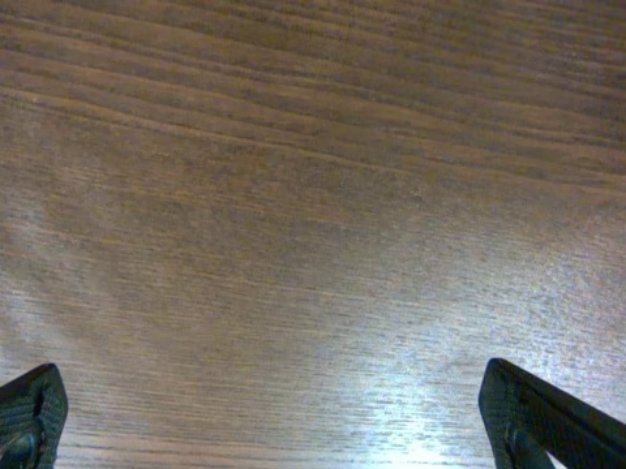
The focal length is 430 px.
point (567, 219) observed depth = 176 mm
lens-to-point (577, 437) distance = 70 mm
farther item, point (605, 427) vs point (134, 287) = point (134, 287)
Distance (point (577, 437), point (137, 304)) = 149 mm
